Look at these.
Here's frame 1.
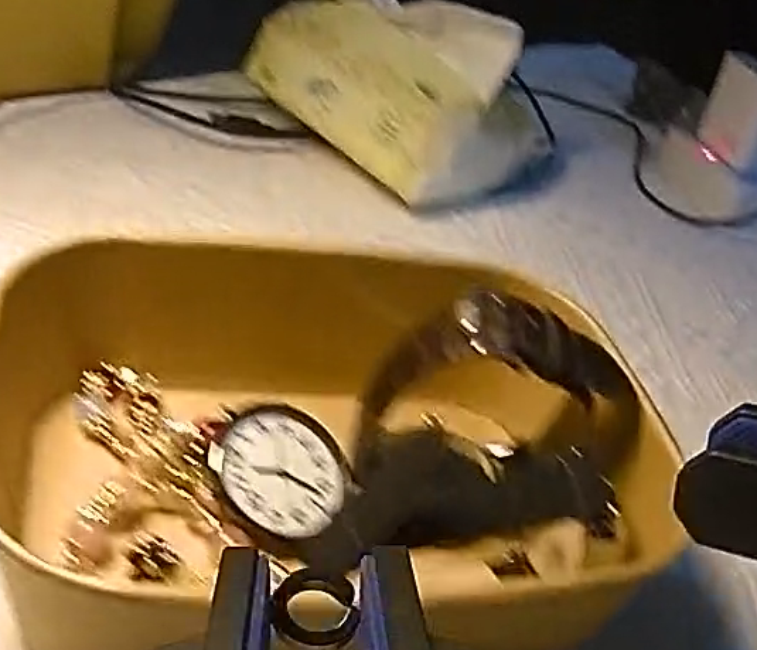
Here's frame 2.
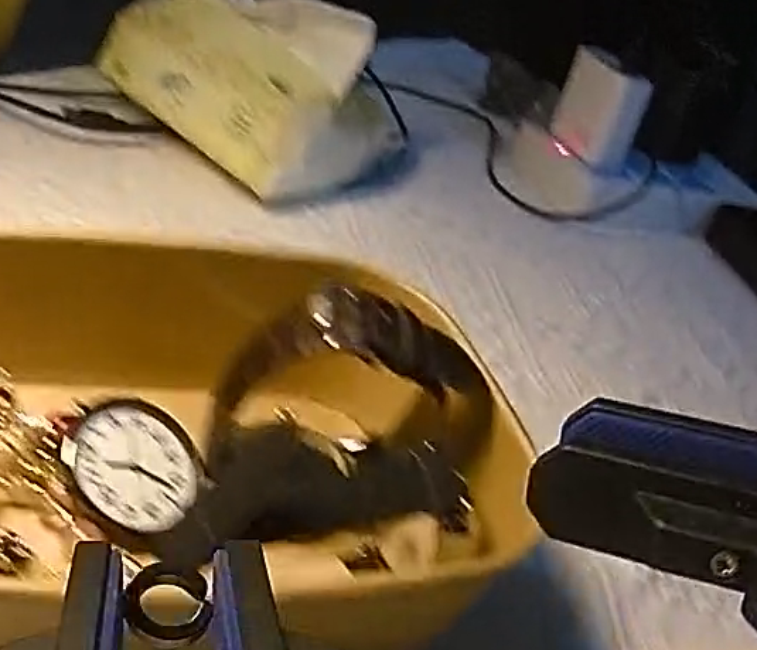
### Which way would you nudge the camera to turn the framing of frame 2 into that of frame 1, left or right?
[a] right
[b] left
[b]

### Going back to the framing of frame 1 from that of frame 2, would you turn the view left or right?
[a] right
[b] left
[b]

